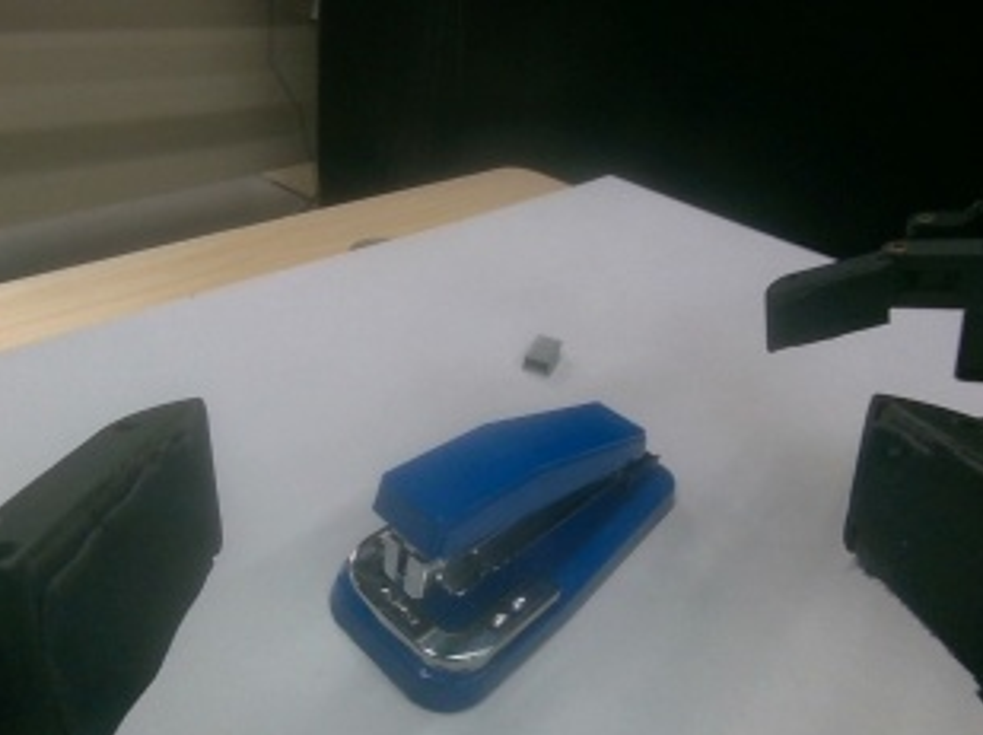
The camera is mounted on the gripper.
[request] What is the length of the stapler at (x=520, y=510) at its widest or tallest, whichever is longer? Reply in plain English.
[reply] Lengthwise, the stapler at (x=520, y=510) comes in at around 0.11 m.
